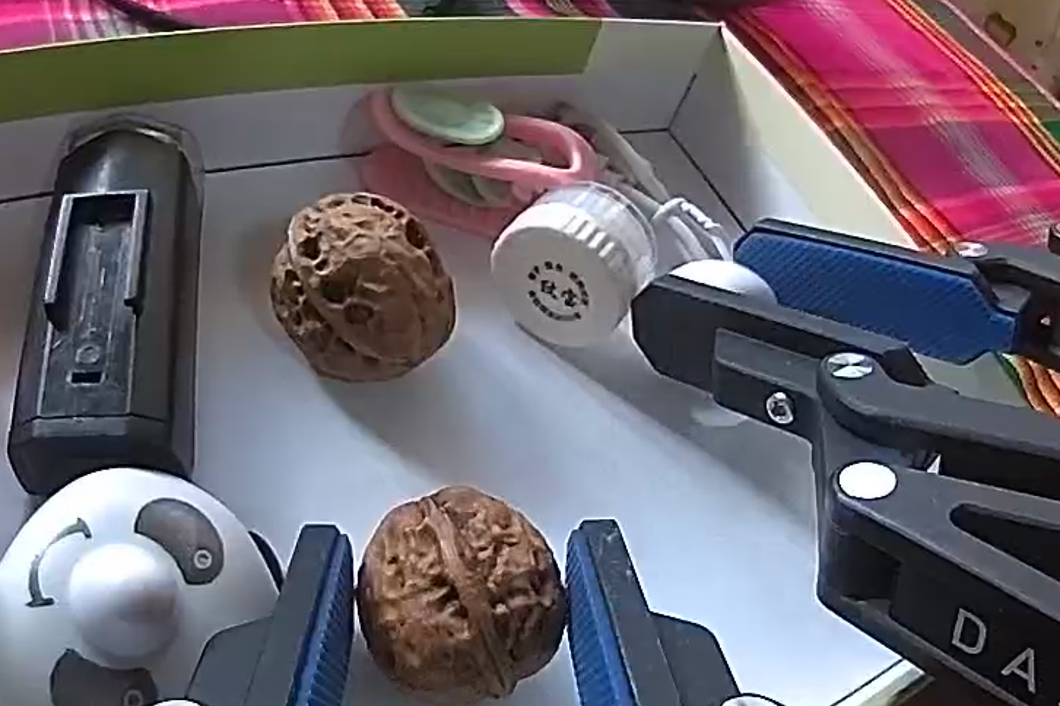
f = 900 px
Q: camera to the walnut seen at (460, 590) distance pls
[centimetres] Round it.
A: 11 centimetres
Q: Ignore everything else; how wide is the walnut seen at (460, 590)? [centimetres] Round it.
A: 3 centimetres
